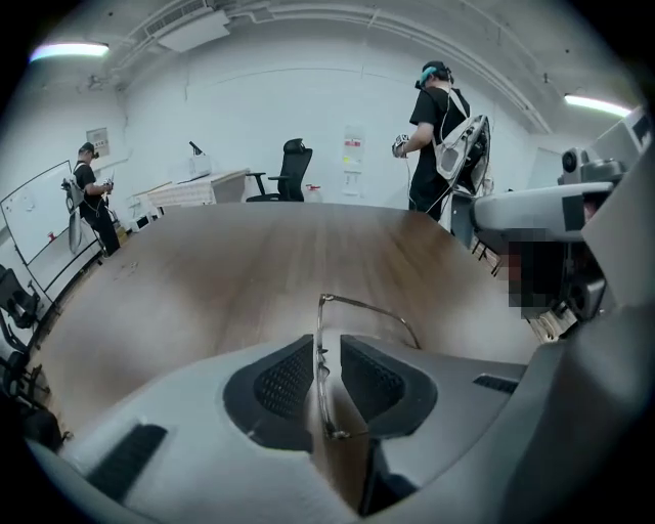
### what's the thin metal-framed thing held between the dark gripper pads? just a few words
a pair of glasses

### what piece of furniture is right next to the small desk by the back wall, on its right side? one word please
chair

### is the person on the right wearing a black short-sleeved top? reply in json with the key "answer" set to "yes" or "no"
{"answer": "yes"}

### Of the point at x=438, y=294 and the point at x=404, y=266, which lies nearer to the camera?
point at x=438, y=294

